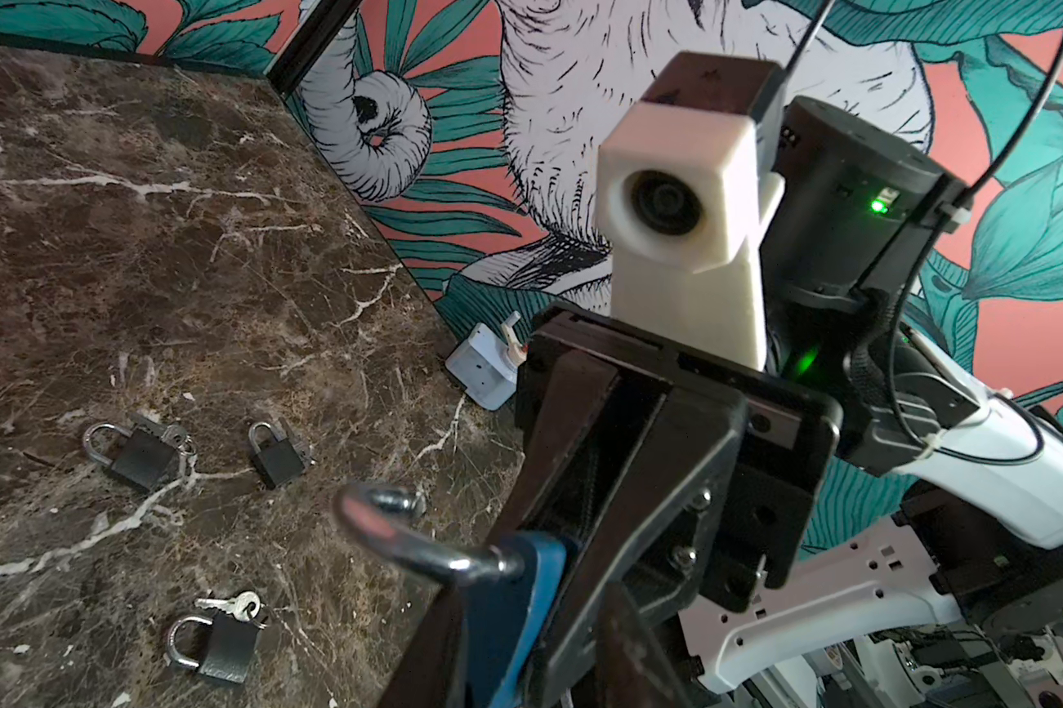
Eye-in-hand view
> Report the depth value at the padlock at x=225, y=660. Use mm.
About 330 mm from the camera.
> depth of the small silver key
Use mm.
360 mm.
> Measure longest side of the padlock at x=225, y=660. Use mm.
Approximately 52 mm.
